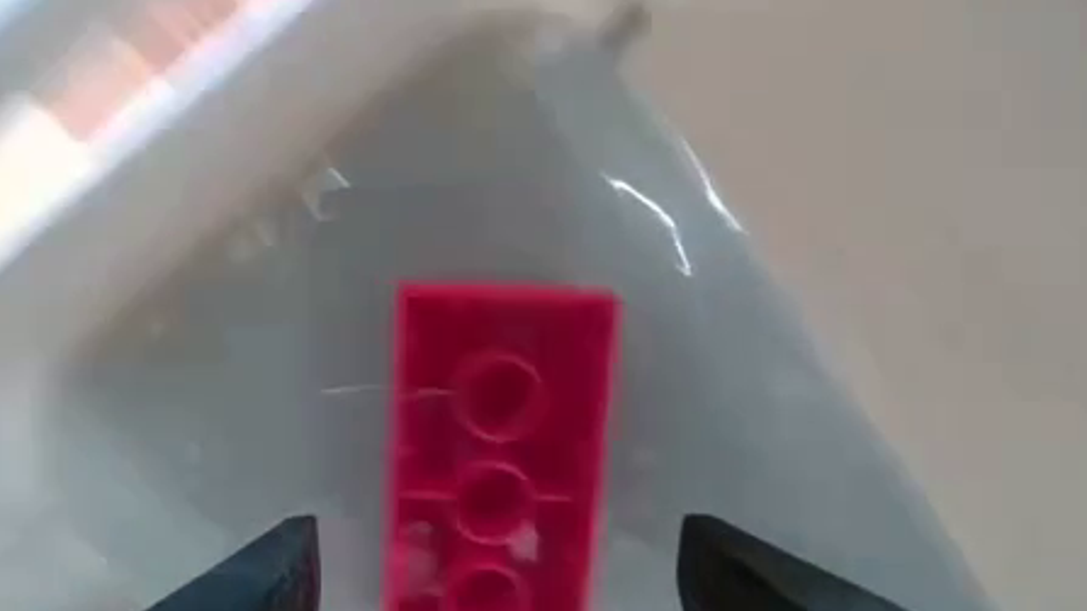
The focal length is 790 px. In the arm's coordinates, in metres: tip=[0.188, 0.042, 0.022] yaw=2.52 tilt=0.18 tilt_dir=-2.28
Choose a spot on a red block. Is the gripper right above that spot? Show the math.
Red block: at (502, 346)
Where the gripper would land: (503, 538)
Error right in the image ≈ -0.001 m
Error up in the image ≈ 0.027 m
Image right, in the arm's axes = (cos(yaw), sin(yaw)) = (cos(2.52), sin(2.52)) = (-0.813, 0.582)
Image up, in the arm's axes = (-sin(yaw), cos(yaw)) = (-0.582, -0.813)
Move = error right × image right + error up × image up = -0.001 × (-0.813, 0.582) + 0.027 × (-0.582, -0.813) = (-0.015, -0.023) m
New position = tip + move = (0.188, 0.042) + (-0.015, -0.023) = (0.173, 0.019) m
Length of the move = √((-0.015)² + (-0.023)²) = 0.027 m
Lined up (within 0.02 m)? 0.027 ≥ 0.02, so no
